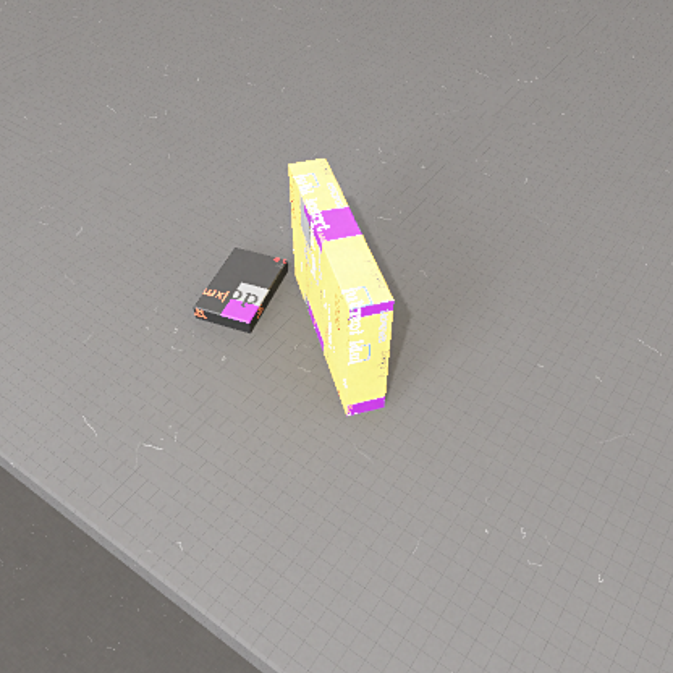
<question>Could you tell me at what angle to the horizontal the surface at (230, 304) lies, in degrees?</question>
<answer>0</answer>
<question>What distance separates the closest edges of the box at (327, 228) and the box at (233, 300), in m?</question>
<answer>0.006</answer>
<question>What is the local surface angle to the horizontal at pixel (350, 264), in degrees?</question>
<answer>0</answer>
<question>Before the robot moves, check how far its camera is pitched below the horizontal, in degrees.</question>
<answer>49</answer>
